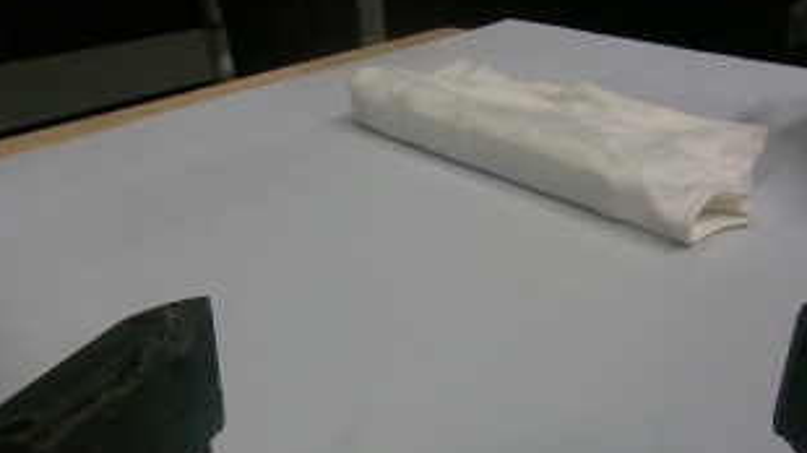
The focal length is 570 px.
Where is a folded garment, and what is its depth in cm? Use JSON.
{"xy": [571, 136], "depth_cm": 31.2}
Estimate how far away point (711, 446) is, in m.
0.18
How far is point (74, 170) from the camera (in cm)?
33.8
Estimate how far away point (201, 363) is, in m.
0.08
